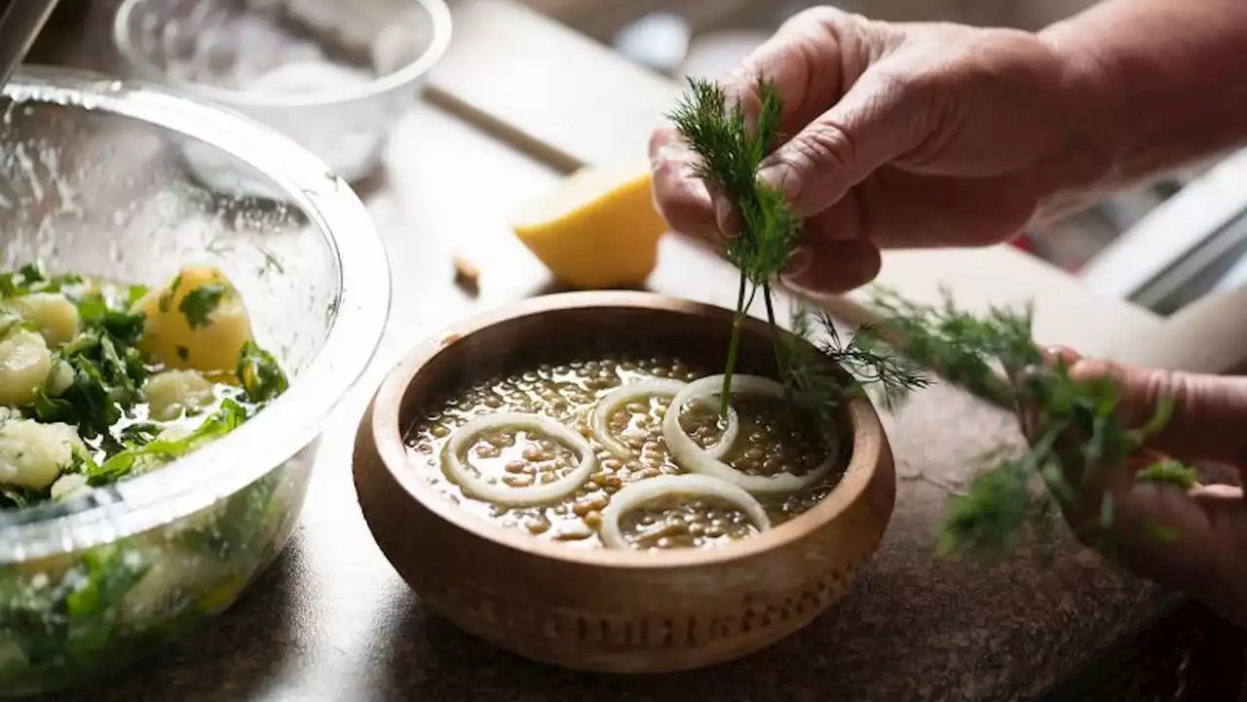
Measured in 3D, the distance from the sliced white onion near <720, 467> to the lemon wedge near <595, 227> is eight inches.
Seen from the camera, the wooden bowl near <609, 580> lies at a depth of twenty-eight inches.
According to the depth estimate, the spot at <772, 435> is thirty-one inches from the camera.
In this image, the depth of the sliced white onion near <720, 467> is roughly thirty inches.
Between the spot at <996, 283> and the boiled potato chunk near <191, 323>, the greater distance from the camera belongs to the spot at <996, 283>.
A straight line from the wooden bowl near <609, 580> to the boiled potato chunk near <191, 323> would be nine inches long.
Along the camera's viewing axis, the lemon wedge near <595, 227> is thirty-seven inches out.
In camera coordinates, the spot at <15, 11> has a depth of thirty-one inches.
